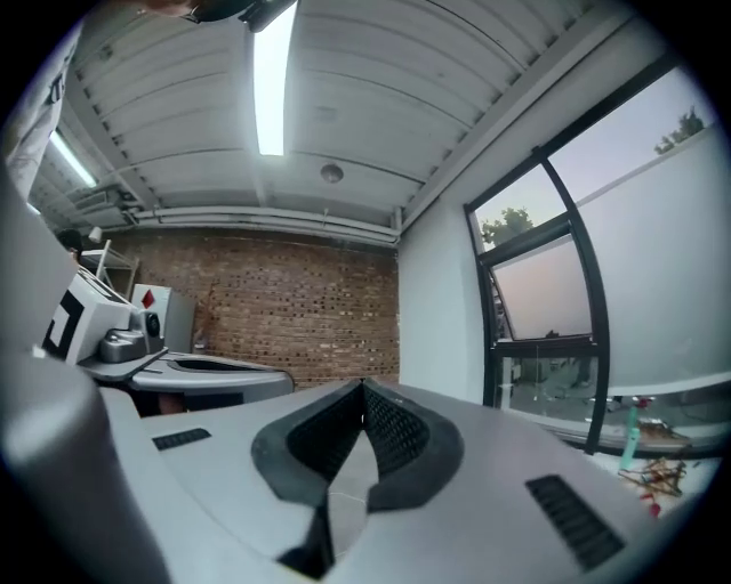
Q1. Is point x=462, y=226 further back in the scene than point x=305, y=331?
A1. No

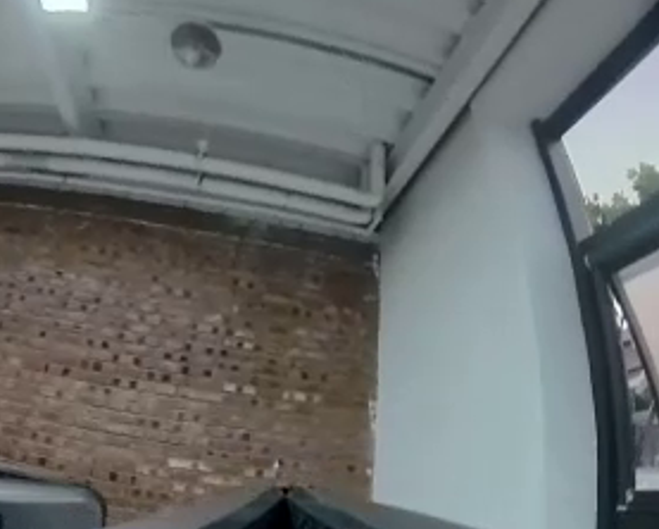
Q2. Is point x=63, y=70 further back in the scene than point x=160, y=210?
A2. No

